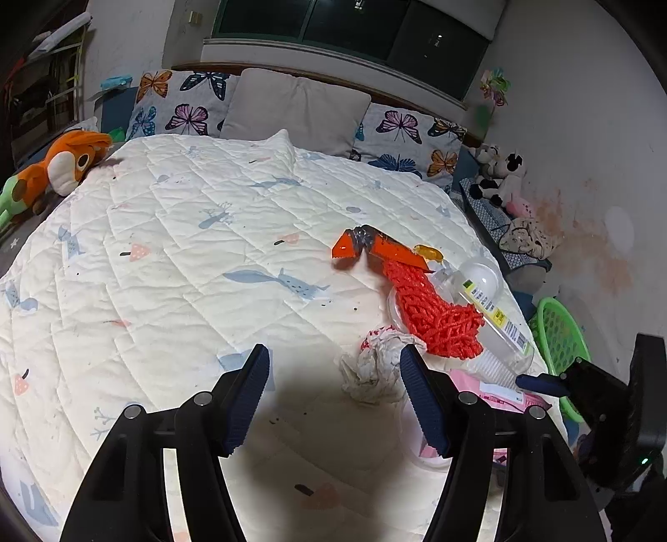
nearest to cam (pixel x=429, y=166|the white quilted bed located at x=166, y=250): The white quilted bed located at x=166, y=250.
spatial distance pixel x=344, y=312 to pixel x=320, y=139: 948 mm.
